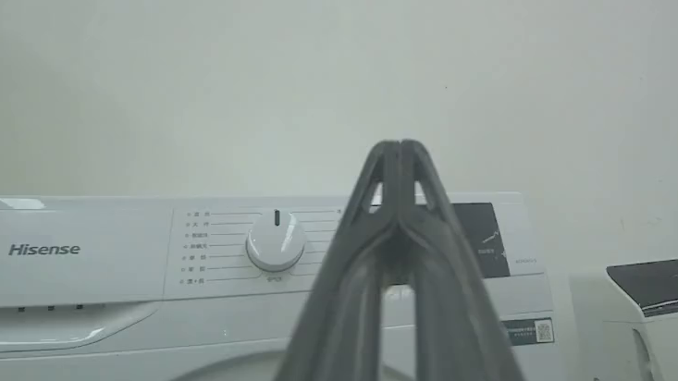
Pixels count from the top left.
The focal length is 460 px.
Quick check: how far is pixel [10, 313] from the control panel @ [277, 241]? My estimate is 22.7cm.
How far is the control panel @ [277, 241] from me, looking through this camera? That's 46.6cm.
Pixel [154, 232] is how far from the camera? About 46.4cm from the camera.
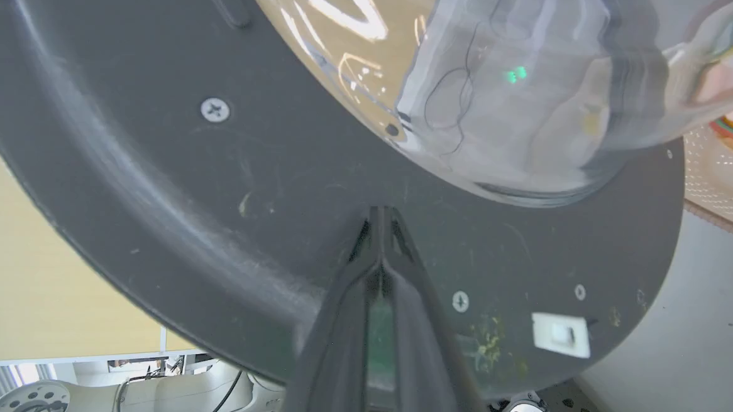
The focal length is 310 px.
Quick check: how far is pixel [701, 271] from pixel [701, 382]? My estimate is 15.0cm.
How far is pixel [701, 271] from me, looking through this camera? That's 39.9cm.
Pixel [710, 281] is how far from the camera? About 38.9cm from the camera.
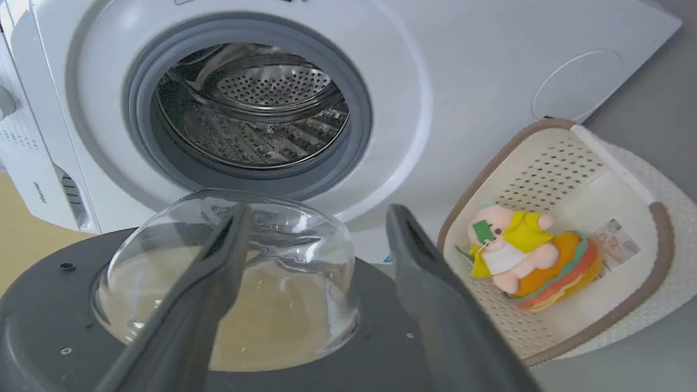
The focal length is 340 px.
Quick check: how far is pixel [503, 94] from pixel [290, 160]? My estimate is 31.8cm.
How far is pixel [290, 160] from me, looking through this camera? That's 55.3cm.
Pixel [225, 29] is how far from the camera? About 35.3cm from the camera.
